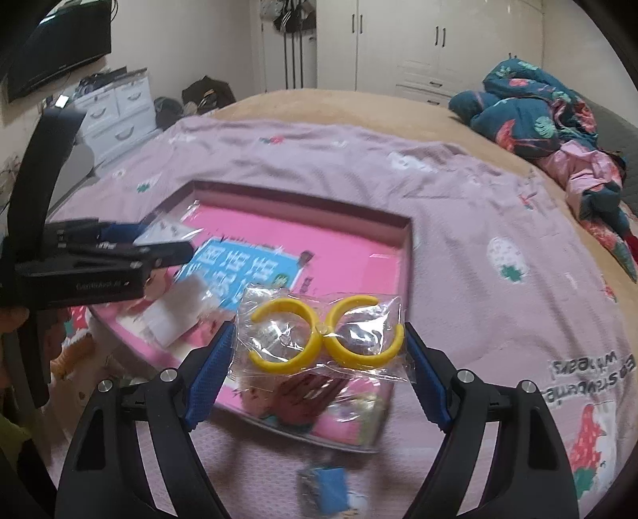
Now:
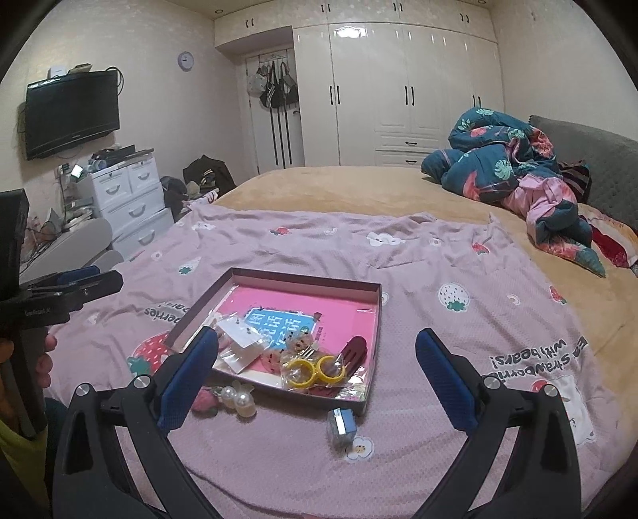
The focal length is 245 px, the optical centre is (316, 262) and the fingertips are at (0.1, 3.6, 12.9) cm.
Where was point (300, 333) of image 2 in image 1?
[273, 286]
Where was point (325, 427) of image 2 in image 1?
[299, 472]
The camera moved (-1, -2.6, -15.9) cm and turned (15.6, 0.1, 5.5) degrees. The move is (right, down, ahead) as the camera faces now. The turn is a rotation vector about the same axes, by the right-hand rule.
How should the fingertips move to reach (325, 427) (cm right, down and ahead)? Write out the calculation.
Match in image 1: (299, 472)
Lens distortion: too large to triangulate
Depth ~ 23.8 cm
Right of the camera ~ 1.1 cm
Down from the camera ~ 19.1 cm
Offset = (right, down, depth) - fingertips = (1.1, 19.1, 23.8) - (0.1, 3.6, 12.9) = (1.0, 15.5, 10.9) cm
Between the fingers? no
